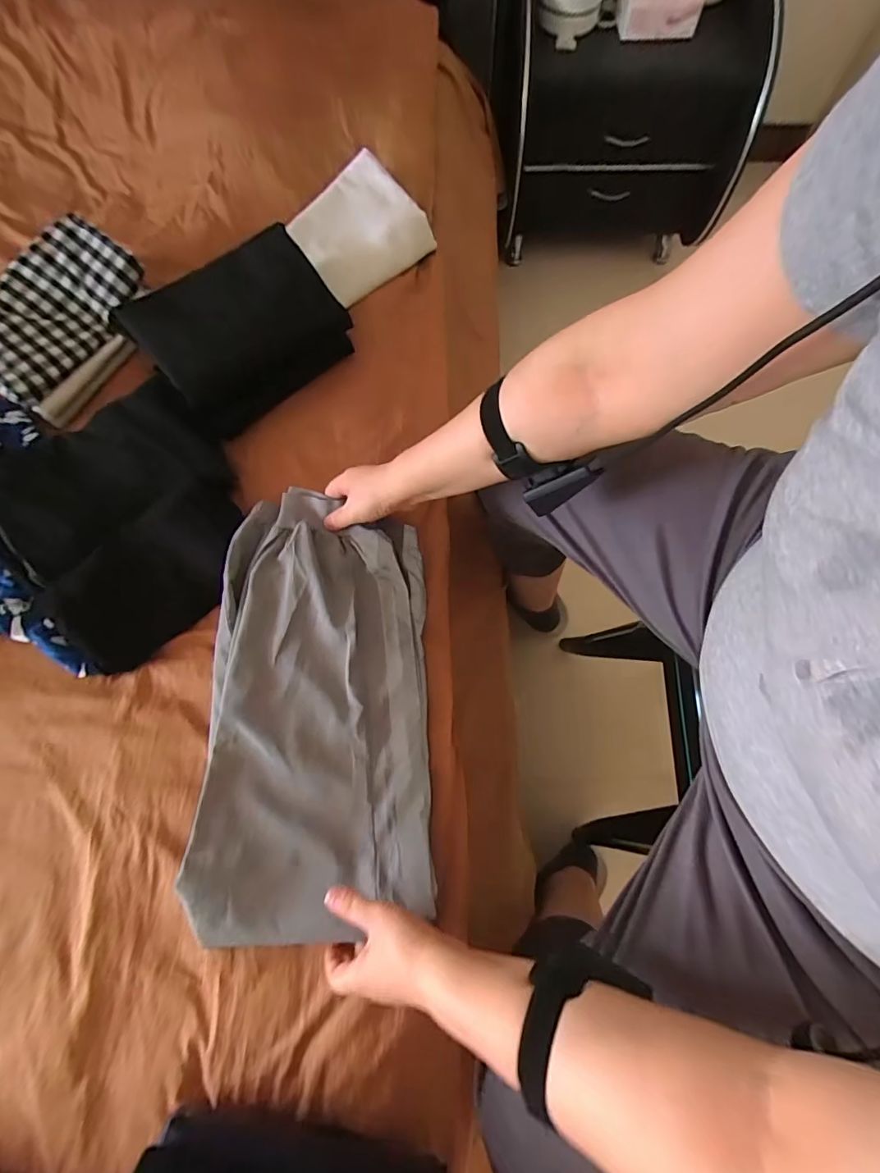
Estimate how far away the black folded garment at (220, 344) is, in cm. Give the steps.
Edge pixels: (164, 377), (315, 269)
Physical size ≈ 24.2 cm
Apparent size = √((315 - 164)² + (377 - 269)²) = 186 px
Focal length ≈ 490 px
Depth = focal length × physical size / apparent size = 490 × 24.2 / 186 = 63.8 cm
